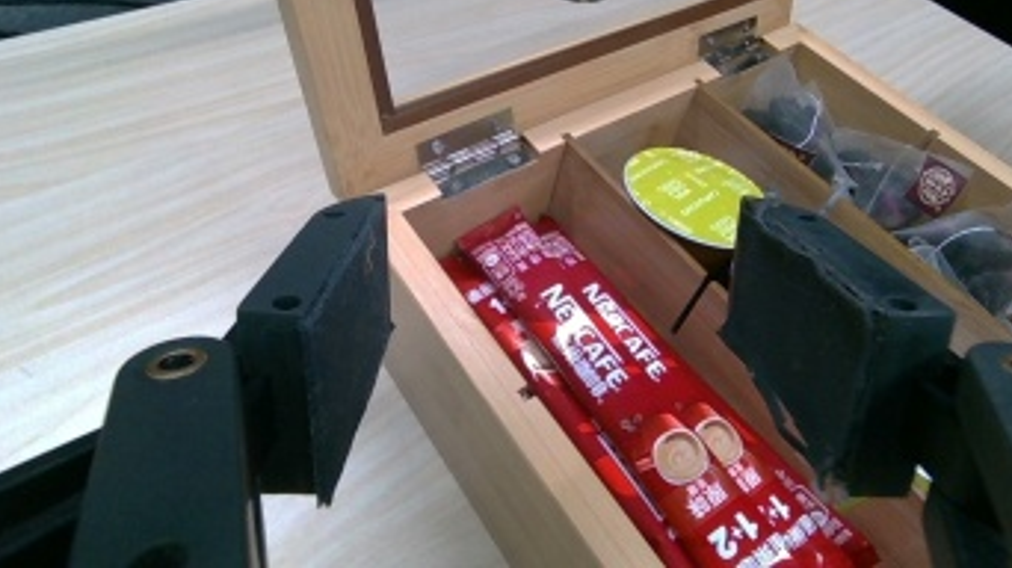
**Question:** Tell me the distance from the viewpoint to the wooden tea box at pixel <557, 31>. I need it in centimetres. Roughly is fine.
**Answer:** The depth is 23 cm.

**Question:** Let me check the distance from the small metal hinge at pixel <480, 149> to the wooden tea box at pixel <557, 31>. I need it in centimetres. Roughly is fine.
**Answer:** My estimate is 5 cm.

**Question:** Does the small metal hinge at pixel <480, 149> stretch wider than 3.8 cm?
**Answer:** no

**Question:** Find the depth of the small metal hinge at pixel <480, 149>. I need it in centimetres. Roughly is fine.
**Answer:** The depth is 22 cm.

